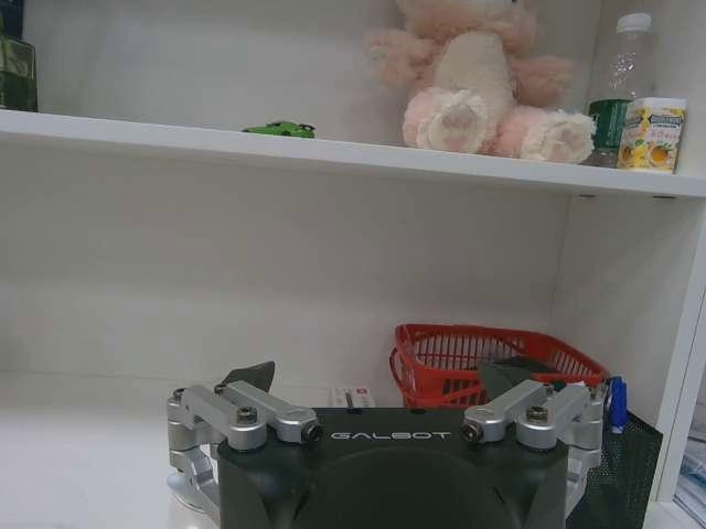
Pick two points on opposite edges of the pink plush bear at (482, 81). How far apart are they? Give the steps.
Physical size ≈ 21.9 cm
Edges: (385, 81), (569, 81)
Size in pixels = 569 - 385 = 184 px
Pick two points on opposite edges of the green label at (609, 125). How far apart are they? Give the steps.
Physical size ≈ 5.5 cm
Edges: (609, 99), (609, 148)
Size in pixels = 148 - 99 = 49 px
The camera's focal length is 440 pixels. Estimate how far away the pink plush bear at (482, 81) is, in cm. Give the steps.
Distance = focal length · physical size / size in pixels = 440 · 21.9 / 184 = 52.4 cm
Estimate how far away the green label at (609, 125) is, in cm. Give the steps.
Distance = focal length · physical size / size in pixels = 440 · 5.5 / 49 = 49.4 cm
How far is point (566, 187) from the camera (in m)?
0.448
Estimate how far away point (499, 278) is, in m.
0.665
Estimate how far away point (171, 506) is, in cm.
40.8
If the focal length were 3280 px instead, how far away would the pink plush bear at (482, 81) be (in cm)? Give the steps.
Distance = focal length · physical size / size in pixels = 3280 · 21.9 / 184 = 390.4 cm
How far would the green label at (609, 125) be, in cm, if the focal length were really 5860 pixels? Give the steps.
Distance = focal length · physical size / size in pixels = 5860 · 5.5 / 49 = 657.8 cm
